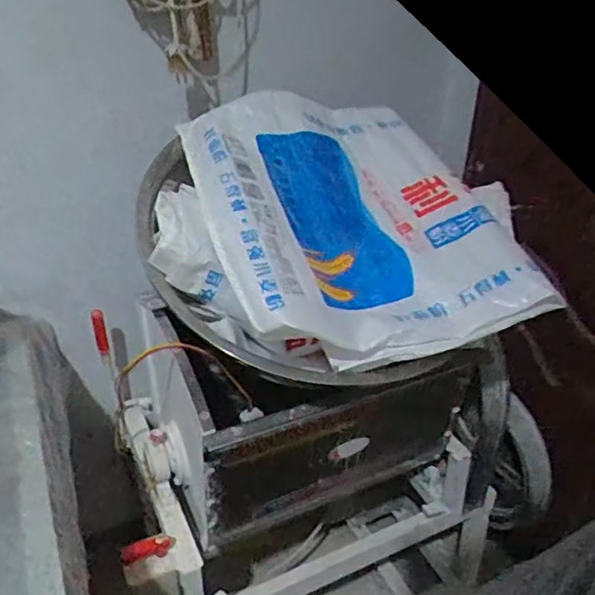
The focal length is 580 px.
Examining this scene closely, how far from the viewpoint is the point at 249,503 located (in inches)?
38.53

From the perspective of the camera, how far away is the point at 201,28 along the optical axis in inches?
39.57

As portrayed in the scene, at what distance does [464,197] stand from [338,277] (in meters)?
0.29

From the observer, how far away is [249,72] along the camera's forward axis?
117.2 centimetres

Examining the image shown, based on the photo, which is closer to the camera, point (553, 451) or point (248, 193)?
point (248, 193)

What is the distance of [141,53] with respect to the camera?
39.99 inches

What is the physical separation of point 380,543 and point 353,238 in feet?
2.22

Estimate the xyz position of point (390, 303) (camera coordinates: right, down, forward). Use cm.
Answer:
(13.3, 0.9, 83.6)

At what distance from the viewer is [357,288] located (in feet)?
2.79

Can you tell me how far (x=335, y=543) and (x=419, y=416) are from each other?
68.3 centimetres

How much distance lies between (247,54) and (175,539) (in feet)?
2.98

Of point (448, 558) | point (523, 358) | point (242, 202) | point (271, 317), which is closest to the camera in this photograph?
point (271, 317)

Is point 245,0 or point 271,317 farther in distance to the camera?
point 245,0

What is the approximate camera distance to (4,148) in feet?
3.46

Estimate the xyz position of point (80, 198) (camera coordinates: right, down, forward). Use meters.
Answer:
(-0.416, -0.190, 1.115)

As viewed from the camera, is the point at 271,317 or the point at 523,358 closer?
the point at 271,317

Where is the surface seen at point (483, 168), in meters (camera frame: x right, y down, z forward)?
(0.368, -0.255, 1.148)

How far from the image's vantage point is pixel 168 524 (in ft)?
3.43

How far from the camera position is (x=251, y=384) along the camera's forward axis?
950 mm

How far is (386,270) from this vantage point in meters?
0.89

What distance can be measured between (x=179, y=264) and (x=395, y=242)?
345 mm

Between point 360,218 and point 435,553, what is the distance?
1.05m

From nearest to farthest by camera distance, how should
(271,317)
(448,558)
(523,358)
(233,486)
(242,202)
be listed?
(271,317)
(242,202)
(233,486)
(523,358)
(448,558)
